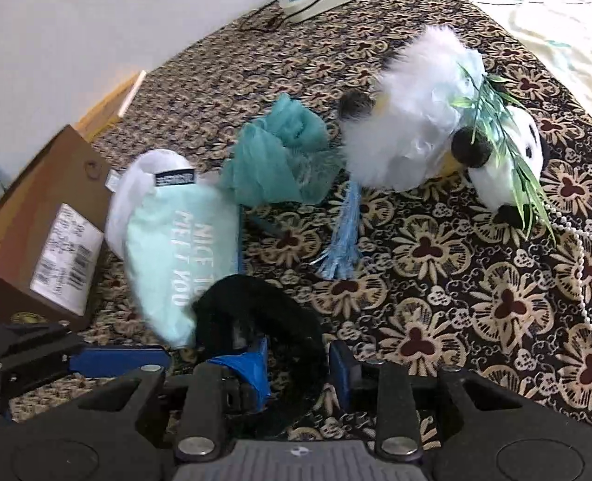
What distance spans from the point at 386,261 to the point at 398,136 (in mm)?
71

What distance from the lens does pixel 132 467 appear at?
43 millimetres

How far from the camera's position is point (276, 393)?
0.172 m

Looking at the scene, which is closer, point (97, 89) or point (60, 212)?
point (60, 212)

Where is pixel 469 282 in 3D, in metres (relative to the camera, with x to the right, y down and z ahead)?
(0.086, 0.020, 0.157)

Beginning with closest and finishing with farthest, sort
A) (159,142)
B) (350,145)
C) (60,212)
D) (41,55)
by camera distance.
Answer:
(350,145)
(60,212)
(159,142)
(41,55)

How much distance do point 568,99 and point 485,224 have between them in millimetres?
136

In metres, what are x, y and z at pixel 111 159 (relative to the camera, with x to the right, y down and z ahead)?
(-0.285, -0.128, 0.475)

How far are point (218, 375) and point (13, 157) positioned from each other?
1.138 m

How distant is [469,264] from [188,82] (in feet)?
1.624

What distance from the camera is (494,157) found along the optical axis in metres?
0.137

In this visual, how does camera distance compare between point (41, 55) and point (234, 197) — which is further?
point (41, 55)

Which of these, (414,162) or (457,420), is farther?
(414,162)

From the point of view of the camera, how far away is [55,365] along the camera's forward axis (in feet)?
0.450

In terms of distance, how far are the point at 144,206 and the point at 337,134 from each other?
0.151 meters

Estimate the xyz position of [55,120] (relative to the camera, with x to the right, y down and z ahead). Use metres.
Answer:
(-0.640, -0.330, 0.721)

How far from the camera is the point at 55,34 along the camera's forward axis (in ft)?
1.748

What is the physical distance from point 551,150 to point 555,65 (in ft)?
1.044

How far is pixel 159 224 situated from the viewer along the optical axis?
0.194 meters

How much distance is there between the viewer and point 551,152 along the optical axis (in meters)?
0.167

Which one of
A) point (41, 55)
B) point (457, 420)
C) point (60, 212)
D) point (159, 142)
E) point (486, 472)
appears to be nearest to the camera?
point (486, 472)

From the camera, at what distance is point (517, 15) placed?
41.4cm

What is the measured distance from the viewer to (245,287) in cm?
18.7
